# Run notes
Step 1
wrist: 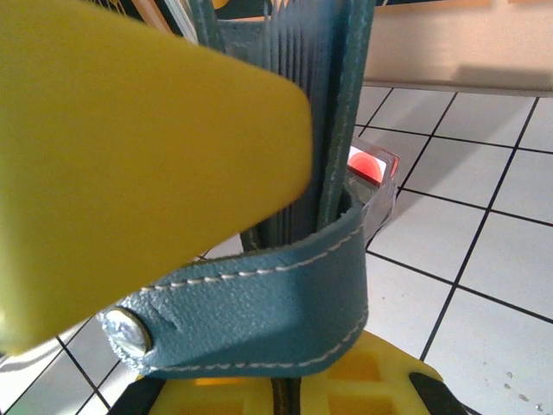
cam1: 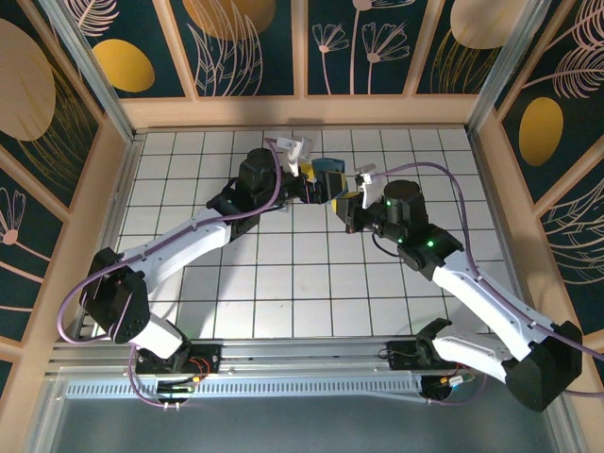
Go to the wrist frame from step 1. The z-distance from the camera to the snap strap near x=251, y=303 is 5.3 cm.
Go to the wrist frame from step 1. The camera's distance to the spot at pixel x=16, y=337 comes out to 3.3 cm.
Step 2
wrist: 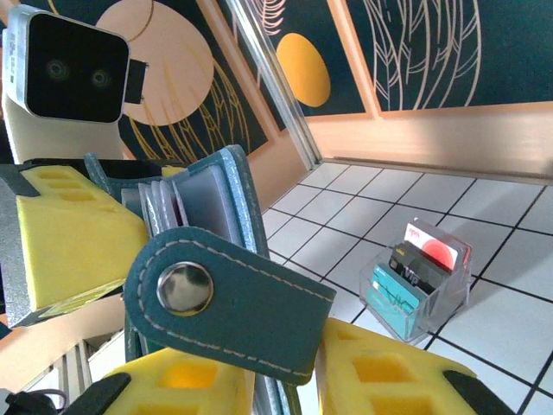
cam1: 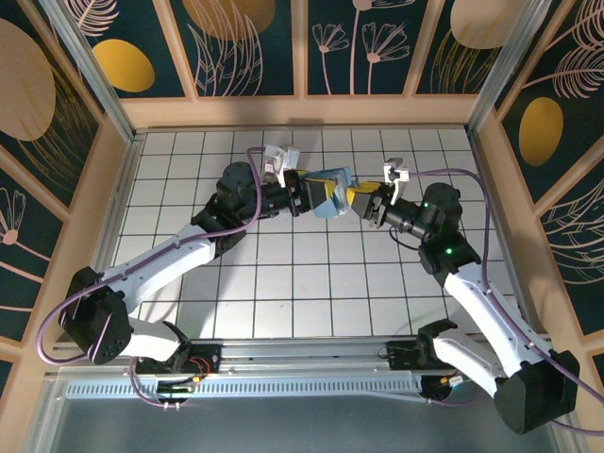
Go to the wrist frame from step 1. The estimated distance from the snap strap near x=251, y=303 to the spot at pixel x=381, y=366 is 3.1 cm.
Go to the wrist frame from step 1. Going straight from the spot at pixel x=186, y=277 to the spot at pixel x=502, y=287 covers 35.6 cm.
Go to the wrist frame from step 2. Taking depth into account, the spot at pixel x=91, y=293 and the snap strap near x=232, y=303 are 6.7 cm apart.
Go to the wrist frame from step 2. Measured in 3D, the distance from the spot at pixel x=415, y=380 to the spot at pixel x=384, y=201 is 61.7 cm.
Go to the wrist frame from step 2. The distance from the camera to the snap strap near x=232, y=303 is 6.7 cm.
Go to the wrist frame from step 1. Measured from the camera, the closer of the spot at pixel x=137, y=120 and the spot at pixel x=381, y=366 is the spot at pixel x=137, y=120.
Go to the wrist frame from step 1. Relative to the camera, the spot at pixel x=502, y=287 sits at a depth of 31.9 cm.
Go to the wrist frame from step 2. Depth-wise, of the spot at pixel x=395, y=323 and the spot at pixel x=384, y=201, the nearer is the spot at pixel x=395, y=323.
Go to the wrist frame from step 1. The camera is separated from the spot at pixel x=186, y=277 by 5.1 cm.
